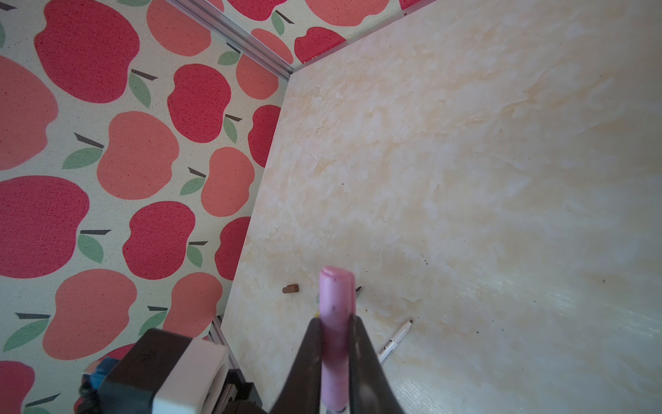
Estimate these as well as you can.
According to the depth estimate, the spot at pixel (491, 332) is 0.22m from the camera.
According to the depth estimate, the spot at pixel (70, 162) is 0.47m from the camera.
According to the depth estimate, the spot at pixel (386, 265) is 0.31m from the camera.
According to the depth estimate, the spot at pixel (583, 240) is 0.19m from the camera.
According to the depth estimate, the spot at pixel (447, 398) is 0.23m from the camera.
